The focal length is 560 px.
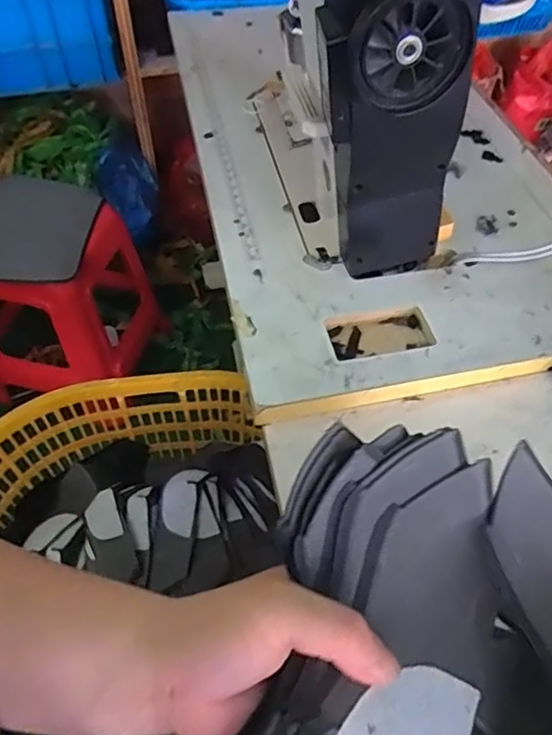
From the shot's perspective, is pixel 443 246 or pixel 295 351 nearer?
pixel 295 351

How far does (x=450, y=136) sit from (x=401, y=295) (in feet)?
0.77

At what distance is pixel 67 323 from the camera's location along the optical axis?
1.41 metres

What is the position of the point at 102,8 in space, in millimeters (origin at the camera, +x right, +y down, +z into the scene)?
(-452, -937, 1432)

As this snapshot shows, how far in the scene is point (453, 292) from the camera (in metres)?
0.79

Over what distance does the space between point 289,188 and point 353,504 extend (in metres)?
0.77

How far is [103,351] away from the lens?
1.52 metres

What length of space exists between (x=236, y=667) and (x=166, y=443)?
848 mm

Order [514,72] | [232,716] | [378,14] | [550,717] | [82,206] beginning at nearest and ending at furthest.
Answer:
[232,716], [550,717], [378,14], [82,206], [514,72]

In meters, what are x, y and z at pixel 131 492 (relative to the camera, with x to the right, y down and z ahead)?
(-0.240, 0.207, 0.950)

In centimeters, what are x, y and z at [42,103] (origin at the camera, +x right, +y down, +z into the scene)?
(-74.5, -84.7, 177.2)

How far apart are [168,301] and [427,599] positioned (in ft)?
5.88

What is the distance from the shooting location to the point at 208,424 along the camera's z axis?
1048mm

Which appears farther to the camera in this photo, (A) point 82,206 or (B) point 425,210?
(A) point 82,206

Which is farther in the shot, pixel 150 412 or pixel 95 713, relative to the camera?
pixel 150 412

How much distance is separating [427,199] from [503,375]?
250 millimetres

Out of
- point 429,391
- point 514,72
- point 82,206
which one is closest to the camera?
point 429,391

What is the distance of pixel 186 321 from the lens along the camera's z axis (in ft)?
5.91

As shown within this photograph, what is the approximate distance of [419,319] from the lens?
78.0 cm

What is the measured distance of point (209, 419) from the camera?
3.415ft

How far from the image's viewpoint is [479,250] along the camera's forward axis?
0.84 metres

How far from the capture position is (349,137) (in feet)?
1.94

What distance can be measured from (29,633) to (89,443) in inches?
30.79
